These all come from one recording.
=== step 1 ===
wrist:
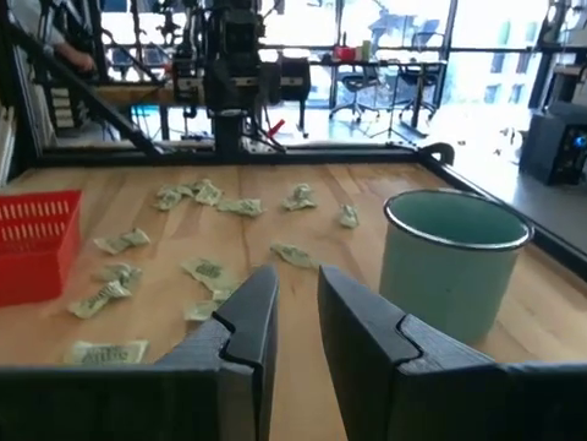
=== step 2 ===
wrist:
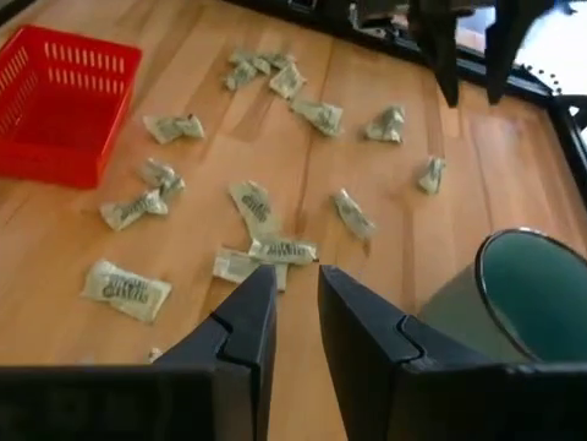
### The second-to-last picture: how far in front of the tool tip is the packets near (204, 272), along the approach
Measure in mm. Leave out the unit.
266

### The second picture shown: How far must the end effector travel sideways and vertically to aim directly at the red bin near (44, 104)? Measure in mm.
left 229; up 24

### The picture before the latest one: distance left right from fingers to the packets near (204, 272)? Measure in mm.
left 74

